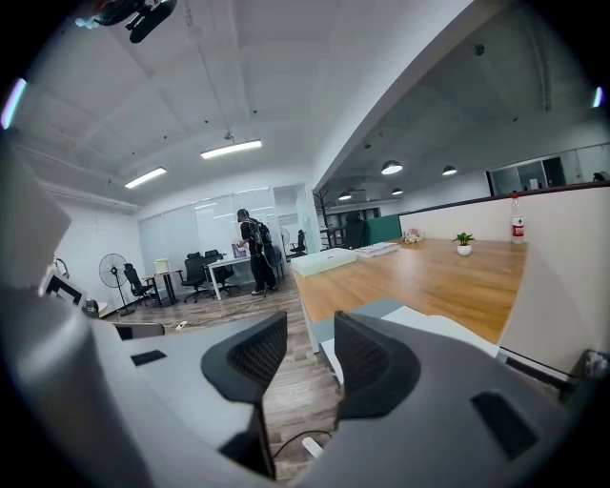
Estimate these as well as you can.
<question>What's the distance to the spot at x=233, y=266 from the camera position (mm)? Digits only.</question>
<answer>3164</answer>
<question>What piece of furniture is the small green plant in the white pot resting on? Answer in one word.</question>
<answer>Desk</answer>
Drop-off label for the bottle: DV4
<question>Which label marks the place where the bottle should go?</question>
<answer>Label DV4</answer>
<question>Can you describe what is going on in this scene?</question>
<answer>This is an office with a wood-look floor, white walls, several black chairs and a standing fan. A person in dark clothes stands by a white desk in the background. A wooden-topped desk is closer to the camera, with a few items on it.</answer>
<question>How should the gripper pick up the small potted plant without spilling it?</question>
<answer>Grip the white pot gently around its sides and keep it upright, without squeezing the leaves.</answer>
